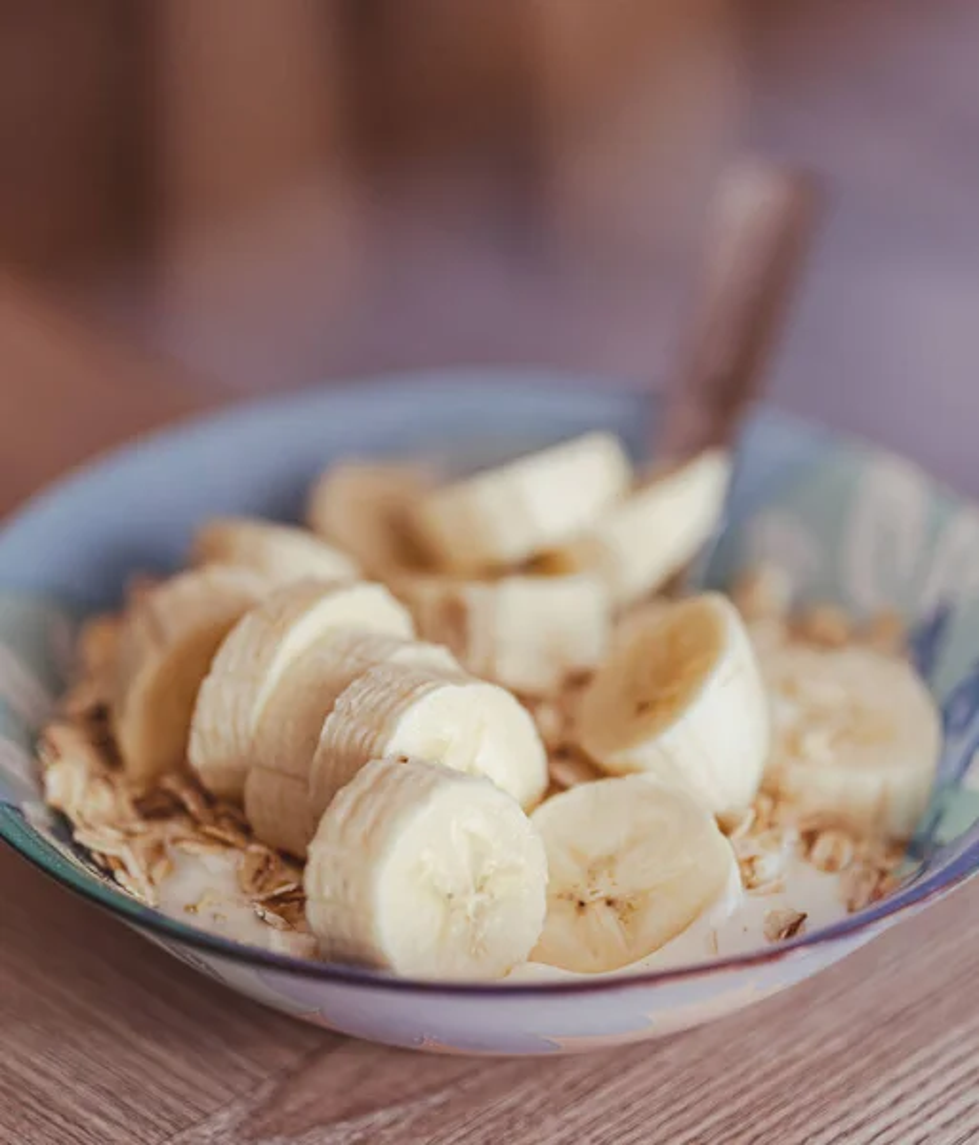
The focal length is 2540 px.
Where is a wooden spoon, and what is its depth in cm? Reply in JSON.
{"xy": [739, 304], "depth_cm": 53.2}
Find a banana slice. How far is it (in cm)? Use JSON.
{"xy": [426, 874], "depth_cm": 36.3}
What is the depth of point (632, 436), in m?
0.526
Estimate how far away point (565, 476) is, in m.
0.489
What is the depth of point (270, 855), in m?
0.403
